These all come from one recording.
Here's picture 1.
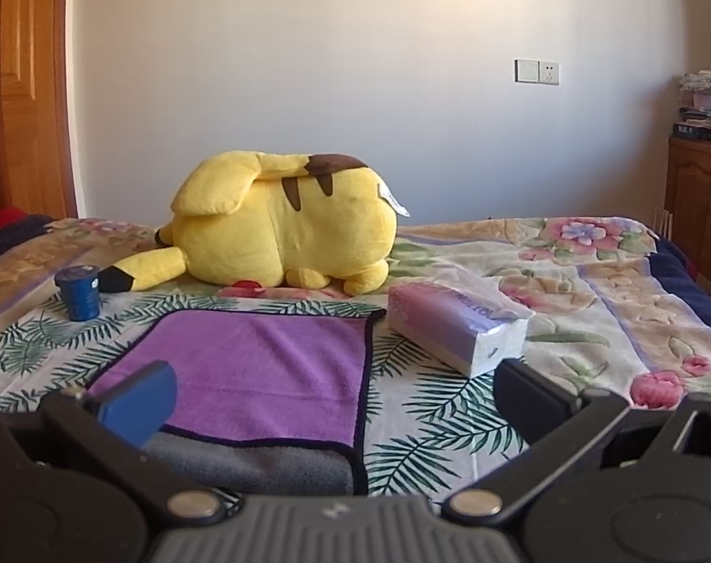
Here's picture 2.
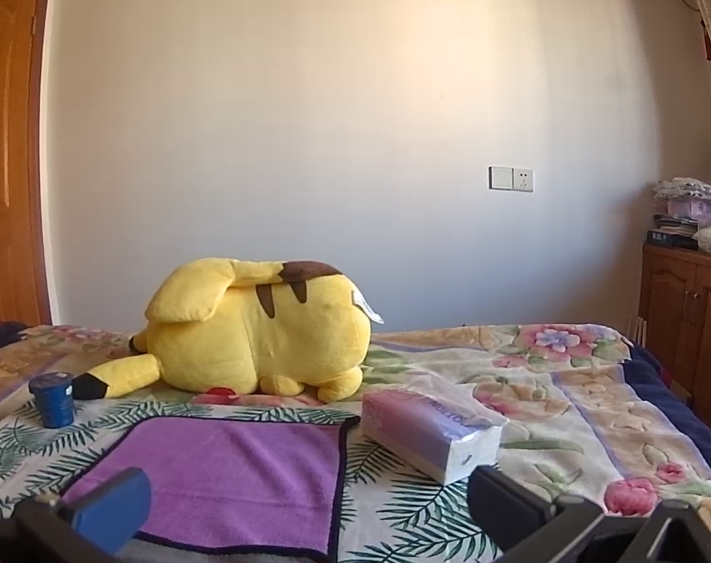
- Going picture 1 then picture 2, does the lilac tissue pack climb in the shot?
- no
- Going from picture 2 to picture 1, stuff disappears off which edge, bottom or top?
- top
